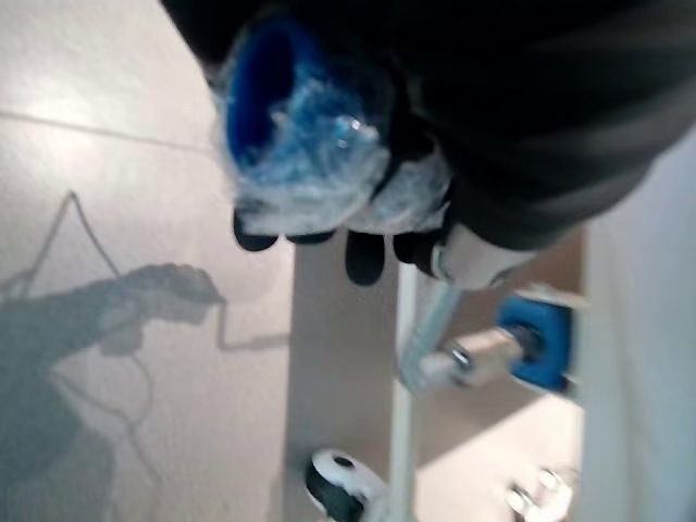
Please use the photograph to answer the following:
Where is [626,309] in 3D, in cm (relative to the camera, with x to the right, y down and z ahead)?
(15.8, 1.9, 19.9)

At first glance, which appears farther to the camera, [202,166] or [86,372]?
[202,166]

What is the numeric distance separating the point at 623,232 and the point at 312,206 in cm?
20.1

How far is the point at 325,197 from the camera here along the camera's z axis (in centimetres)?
7.8

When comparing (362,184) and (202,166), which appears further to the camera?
(202,166)

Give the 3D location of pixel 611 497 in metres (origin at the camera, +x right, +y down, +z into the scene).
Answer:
(0.164, 0.141, 0.216)

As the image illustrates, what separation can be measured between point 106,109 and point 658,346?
23.79 inches

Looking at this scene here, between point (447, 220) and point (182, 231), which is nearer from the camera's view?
point (447, 220)

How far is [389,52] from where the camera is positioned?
73 millimetres

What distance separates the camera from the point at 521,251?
9.4 centimetres

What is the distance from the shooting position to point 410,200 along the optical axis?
96 mm

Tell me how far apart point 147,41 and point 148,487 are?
0.61 m

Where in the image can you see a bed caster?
(338, 484)

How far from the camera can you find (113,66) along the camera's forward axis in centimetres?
44.5

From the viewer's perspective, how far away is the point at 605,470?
21.7cm

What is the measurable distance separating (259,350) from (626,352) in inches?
19.42

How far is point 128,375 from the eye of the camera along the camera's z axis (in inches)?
18.00

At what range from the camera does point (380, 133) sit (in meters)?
0.08
